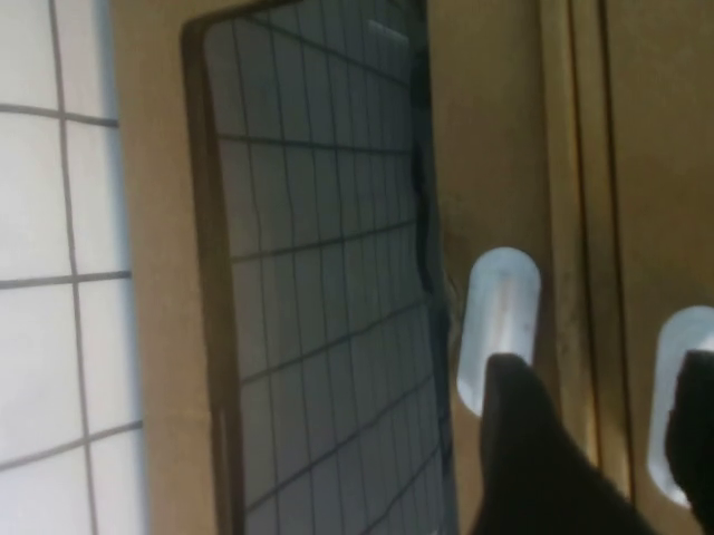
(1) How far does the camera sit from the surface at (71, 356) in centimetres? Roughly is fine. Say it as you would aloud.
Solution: Twenty-one centimetres
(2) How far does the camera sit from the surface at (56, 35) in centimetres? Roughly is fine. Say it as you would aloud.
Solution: Twenty-two centimetres
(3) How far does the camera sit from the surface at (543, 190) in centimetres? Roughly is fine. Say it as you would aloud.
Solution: Fifteen centimetres
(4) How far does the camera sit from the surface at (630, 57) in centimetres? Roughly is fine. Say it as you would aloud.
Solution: Fourteen centimetres
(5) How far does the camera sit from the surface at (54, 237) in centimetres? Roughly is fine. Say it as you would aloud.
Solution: Twenty-one centimetres
